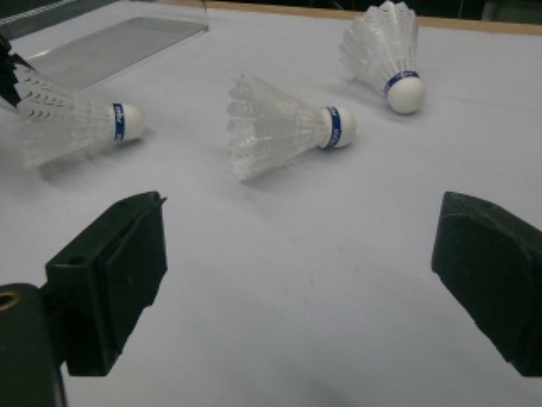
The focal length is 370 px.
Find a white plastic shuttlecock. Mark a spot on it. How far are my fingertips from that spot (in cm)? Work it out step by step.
Where the fingertips would meet: pixel (299, 224), depth ≈ 11.2 cm
White plastic shuttlecock: pixel (376, 46), depth ≈ 26.8 cm
Ahead = object depth − fingertip depth = 26.8 − 11.2 = 15.6 cm
Right of the fingertips ≈ 6.9 cm
Down from the fingertips ≈ -12.1 cm
Straight-line distance = √(ahead² + right² + down²) = √(15.6² + 6.9² + (-12.1)²) = 20.9 cm
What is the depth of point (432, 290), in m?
0.159
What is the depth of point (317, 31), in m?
0.415
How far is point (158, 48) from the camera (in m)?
0.415
